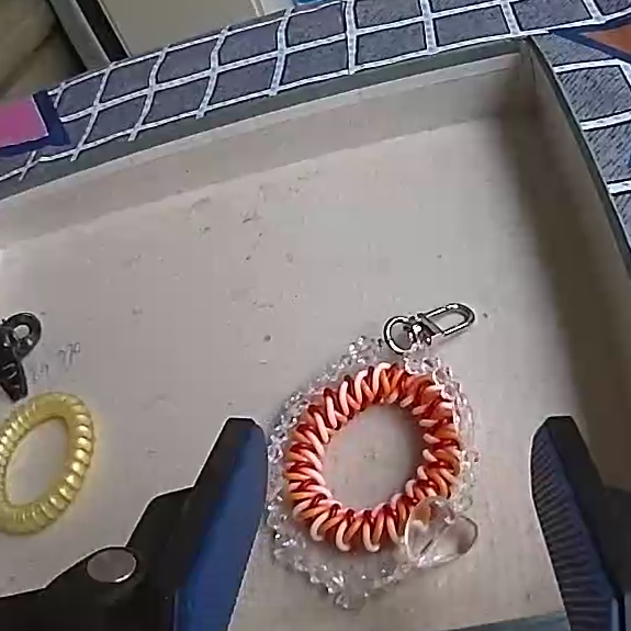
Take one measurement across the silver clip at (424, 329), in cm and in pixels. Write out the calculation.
Real span ≈ 3.0 cm
Edge pixels: (385, 339), (475, 317)
Span in pixels = √((475 - 385)² + (339 - 317)²) = 93 px
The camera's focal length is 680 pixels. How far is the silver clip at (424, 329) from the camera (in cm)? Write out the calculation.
Depth = focal length × real span / span in pixels = 680 × 3.0 / 93 = 21.9 cm
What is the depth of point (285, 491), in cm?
18.8
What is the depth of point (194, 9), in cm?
99.5
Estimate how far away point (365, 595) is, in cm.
16.6
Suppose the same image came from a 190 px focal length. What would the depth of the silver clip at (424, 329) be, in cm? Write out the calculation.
Depth = focal length × real span / span in pixels = 190 × 3.0 / 93 = 6.1 cm
